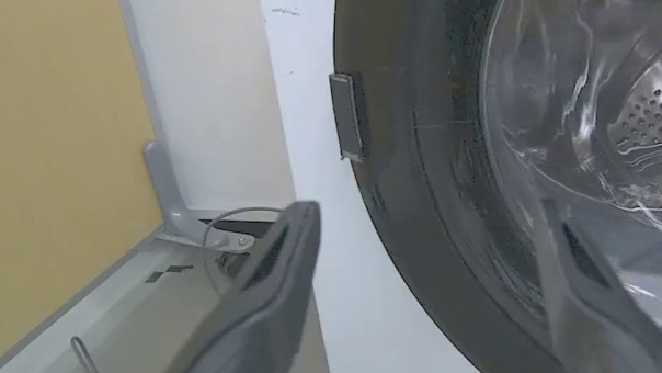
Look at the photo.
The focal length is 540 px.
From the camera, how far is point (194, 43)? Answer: ~40.8 in
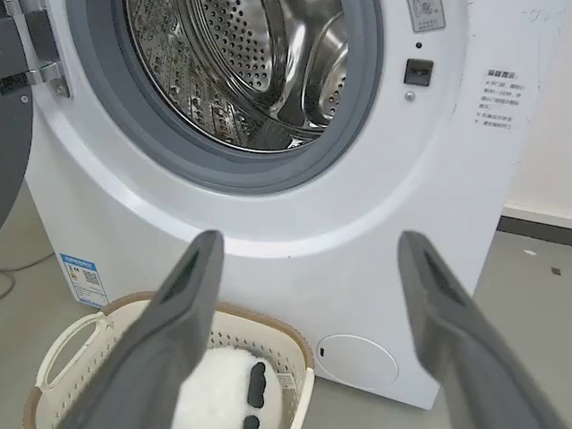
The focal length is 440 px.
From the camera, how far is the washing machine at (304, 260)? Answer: ~20.4 in
